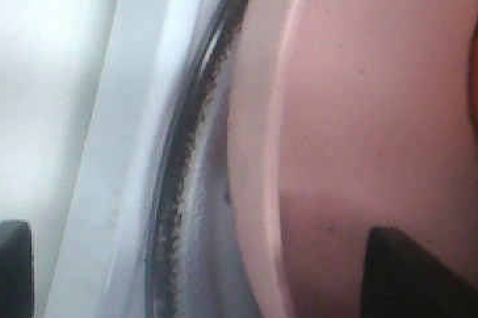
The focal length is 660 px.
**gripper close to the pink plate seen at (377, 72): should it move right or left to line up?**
Right

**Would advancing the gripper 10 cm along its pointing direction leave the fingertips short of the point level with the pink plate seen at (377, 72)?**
No

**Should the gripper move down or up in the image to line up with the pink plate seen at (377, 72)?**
Up

